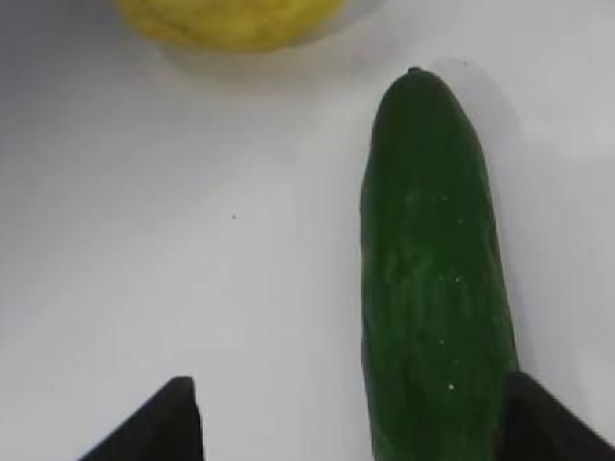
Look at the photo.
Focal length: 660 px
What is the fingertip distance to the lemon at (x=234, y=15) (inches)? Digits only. 4.5
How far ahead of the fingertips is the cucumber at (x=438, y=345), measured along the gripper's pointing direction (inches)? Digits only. 1.6
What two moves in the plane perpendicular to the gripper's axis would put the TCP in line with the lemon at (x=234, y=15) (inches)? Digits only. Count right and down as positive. [-1.1, -2.5]
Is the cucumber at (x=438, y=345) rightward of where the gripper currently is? yes
